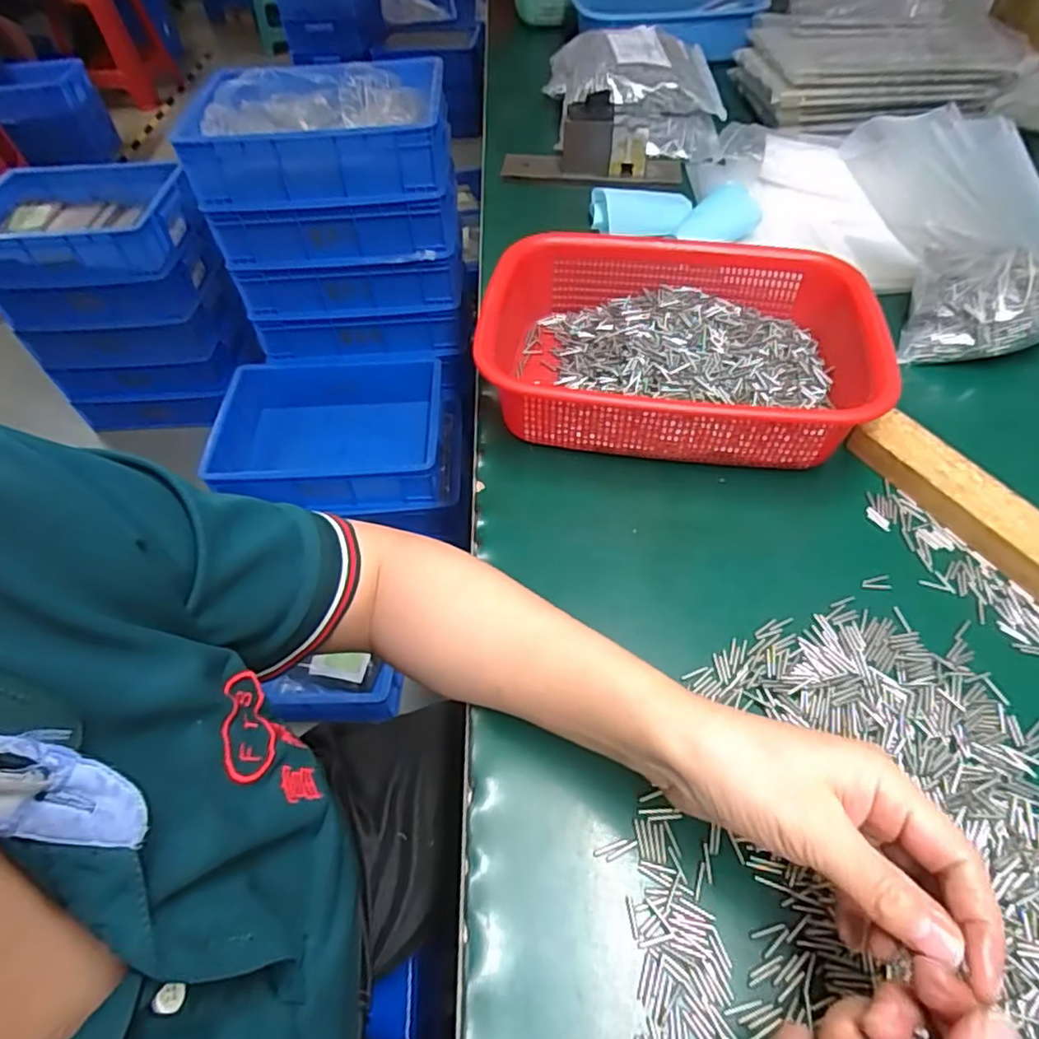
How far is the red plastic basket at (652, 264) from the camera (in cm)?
49.3
